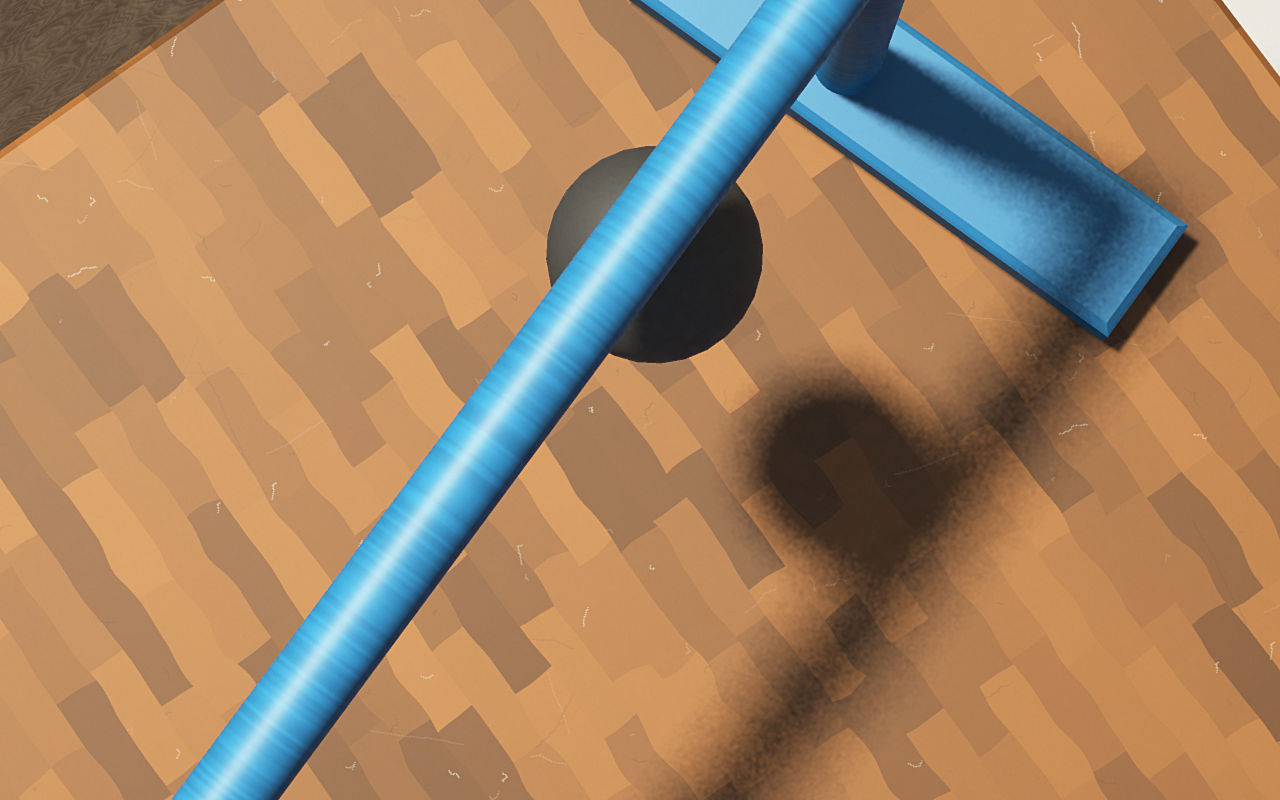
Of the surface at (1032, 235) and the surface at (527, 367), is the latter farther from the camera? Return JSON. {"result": false}
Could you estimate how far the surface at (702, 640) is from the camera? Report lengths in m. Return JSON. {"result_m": 0.744}
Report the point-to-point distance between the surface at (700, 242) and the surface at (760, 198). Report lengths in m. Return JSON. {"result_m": 0.140}
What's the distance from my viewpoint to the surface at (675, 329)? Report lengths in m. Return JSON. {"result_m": 0.620}
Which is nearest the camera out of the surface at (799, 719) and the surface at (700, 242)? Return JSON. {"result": "surface at (700, 242)"}
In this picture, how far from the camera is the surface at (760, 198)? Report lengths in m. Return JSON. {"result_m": 0.754}
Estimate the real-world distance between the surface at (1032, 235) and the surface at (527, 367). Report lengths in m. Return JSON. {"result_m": 0.192}
